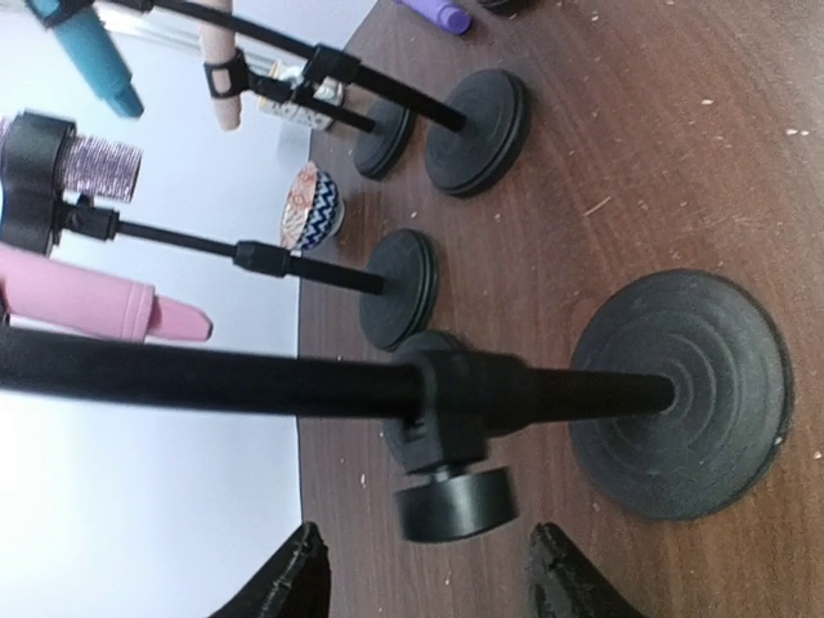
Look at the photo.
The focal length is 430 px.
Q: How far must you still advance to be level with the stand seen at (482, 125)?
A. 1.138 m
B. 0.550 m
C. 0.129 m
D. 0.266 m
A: D
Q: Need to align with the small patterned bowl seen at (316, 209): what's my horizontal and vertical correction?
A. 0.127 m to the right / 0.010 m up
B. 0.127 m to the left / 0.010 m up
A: B
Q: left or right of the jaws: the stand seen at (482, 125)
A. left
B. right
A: B
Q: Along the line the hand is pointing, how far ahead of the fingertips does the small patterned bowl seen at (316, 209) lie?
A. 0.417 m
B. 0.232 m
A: A
